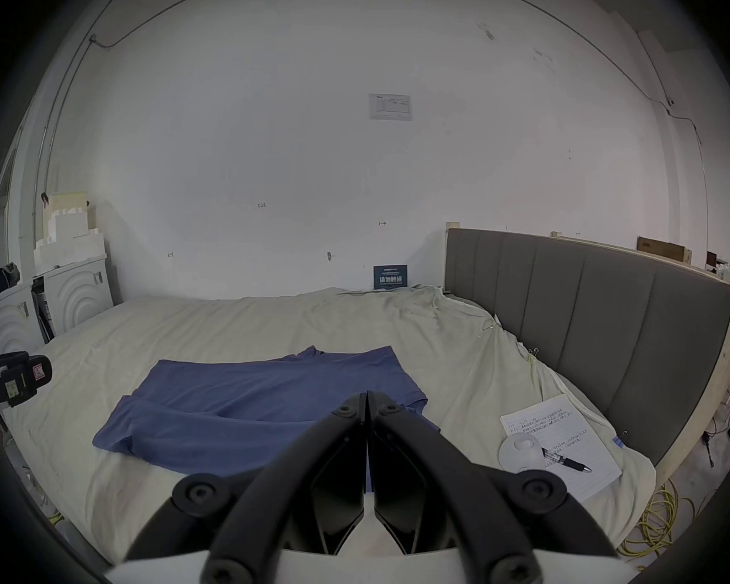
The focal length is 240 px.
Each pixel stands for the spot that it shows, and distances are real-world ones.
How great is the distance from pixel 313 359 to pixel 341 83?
4.285 ft

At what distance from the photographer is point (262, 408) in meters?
0.399

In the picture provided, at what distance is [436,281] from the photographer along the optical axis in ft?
4.114

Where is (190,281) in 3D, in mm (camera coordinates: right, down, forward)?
(-1025, -62, 1154)

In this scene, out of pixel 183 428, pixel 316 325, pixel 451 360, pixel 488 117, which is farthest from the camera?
pixel 488 117

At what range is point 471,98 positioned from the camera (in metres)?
0.969

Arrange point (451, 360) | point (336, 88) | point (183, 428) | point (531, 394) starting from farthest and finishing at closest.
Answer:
point (336, 88) > point (451, 360) > point (531, 394) > point (183, 428)

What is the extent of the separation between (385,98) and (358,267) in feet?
3.039

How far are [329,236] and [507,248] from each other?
2.702 feet

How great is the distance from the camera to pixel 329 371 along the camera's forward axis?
51.4 cm

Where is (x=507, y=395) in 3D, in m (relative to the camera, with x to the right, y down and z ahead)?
(0.279, 0.204, 0.385)

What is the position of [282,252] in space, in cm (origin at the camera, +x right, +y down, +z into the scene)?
(-42.3, -19.9, 115.9)

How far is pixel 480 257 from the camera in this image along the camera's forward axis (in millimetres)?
767

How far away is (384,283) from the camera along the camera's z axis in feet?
4.056

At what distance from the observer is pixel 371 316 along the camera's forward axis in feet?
2.705

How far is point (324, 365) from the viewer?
0.531m

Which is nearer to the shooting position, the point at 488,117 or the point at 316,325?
the point at 316,325

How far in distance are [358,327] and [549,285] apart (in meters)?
0.550

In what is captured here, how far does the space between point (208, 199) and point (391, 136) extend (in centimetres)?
102.5

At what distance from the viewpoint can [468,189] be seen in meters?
1.128

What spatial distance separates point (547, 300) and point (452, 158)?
97.0cm

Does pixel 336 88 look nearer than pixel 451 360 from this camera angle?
No

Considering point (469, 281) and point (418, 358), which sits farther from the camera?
point (469, 281)
